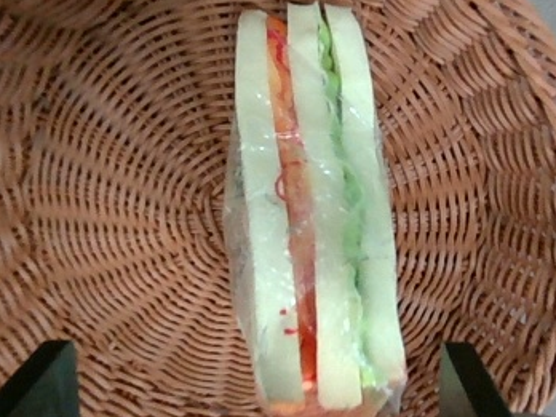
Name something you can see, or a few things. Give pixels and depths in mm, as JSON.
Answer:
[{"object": "basket", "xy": [34, 176], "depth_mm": 297}]

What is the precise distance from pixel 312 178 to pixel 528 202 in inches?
4.09

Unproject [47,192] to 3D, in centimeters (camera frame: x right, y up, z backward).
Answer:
(-10.9, 0.8, -29.9)

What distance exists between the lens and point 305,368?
0.615 ft

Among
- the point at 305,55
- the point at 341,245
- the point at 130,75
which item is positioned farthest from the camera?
the point at 130,75

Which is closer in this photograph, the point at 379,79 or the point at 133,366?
the point at 379,79

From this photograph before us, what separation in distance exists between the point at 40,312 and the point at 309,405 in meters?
0.177

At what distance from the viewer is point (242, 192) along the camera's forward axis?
0.215m

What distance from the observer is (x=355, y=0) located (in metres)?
0.254

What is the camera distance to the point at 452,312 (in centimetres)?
30.2

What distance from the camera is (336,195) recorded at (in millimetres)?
205

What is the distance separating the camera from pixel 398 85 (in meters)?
0.261

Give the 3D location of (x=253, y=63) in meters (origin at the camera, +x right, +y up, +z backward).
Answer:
(-0.009, 0.054, -0.228)

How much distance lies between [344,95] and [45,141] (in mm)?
148

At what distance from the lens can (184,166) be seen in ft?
0.940

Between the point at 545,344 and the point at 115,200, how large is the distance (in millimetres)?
200

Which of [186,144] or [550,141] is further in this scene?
[186,144]

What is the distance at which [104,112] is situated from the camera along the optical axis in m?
0.282
